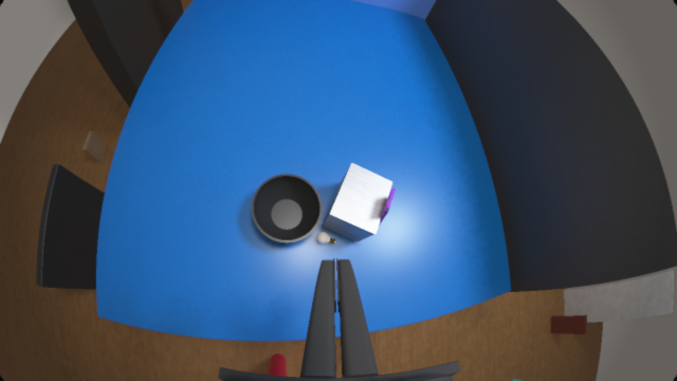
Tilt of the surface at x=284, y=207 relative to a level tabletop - 0°
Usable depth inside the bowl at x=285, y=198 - 57 mm
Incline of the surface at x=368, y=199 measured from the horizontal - 0°
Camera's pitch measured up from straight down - 23°
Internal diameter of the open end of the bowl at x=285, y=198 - 127 mm
